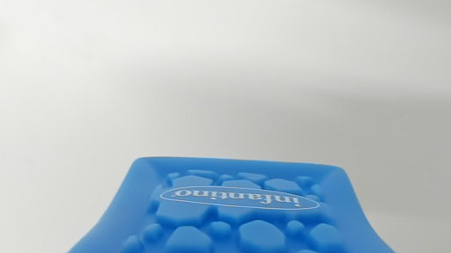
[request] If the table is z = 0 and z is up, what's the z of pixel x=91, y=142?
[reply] 0.0 cm.
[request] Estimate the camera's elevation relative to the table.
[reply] 20.3 cm.
